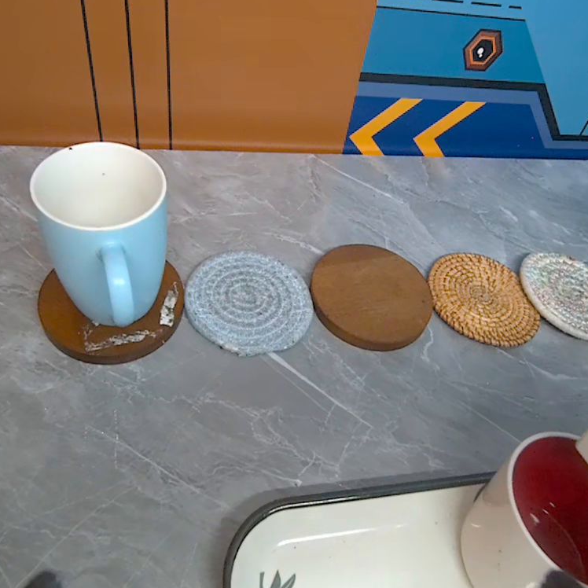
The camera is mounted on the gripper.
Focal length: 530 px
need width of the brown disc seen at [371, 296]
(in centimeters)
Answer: 10.7 cm
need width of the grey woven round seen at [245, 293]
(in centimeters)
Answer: 10.4 cm
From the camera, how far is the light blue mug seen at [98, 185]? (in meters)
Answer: 0.371 m
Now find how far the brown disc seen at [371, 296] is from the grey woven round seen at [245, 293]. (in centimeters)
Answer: 10.9 cm
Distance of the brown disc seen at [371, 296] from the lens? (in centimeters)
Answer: 46.3 cm
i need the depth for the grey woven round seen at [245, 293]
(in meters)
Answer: 0.448 m
